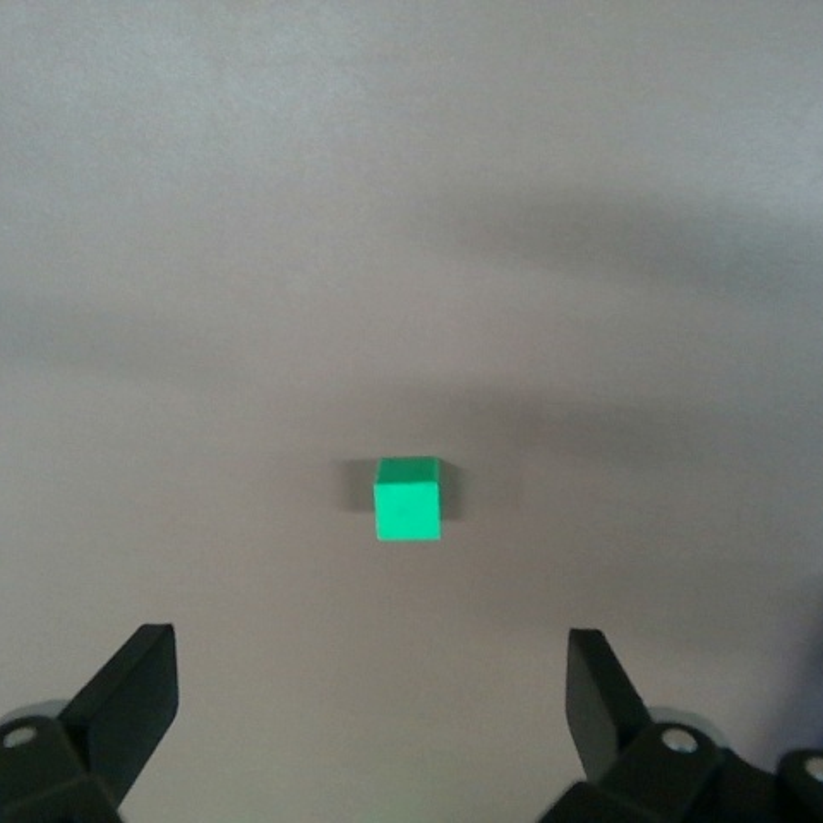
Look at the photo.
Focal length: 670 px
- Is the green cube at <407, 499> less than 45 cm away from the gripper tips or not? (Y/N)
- Y.
